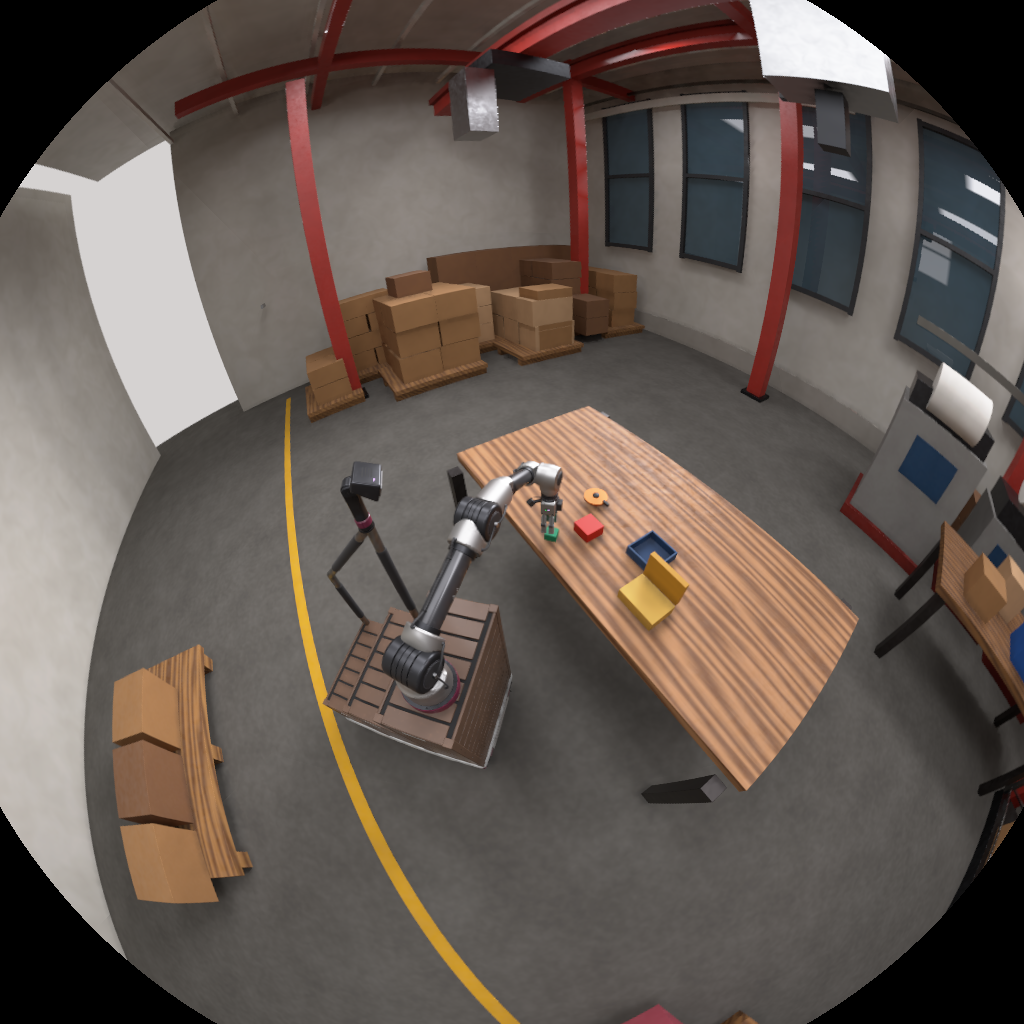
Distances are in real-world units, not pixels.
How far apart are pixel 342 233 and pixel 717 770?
7421 millimetres

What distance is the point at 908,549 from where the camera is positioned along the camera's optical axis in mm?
1781

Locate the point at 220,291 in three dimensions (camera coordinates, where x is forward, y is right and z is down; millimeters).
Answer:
(3459, -4552, -3444)

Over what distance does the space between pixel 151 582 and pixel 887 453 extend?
7106mm

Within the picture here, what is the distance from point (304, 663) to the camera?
1847 millimetres

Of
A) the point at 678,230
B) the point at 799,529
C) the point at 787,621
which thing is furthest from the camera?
the point at 678,230

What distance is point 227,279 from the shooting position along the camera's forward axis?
341.5 cm

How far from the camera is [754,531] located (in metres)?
1.396

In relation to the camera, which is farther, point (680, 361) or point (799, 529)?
point (680, 361)

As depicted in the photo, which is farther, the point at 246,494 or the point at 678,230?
the point at 678,230

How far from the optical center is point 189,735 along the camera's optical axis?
1242 mm

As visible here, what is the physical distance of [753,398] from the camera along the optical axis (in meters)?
3.945

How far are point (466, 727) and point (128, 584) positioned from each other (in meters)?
4.354

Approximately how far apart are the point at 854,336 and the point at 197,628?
7843mm

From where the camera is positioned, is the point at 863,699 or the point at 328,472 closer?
the point at 863,699

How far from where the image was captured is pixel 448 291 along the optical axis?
149.41 inches

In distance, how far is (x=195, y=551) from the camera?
257.0 cm

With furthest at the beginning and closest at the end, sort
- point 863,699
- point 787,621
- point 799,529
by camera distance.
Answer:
point 799,529 > point 863,699 > point 787,621

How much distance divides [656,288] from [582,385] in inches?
133.13

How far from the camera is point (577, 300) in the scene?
497.2 centimetres

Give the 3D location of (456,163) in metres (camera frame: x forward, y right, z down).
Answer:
(3.986, -0.956, -6.005)

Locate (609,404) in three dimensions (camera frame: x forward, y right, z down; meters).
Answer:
(3.819, 1.107, -1.221)

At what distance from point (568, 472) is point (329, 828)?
228.3cm
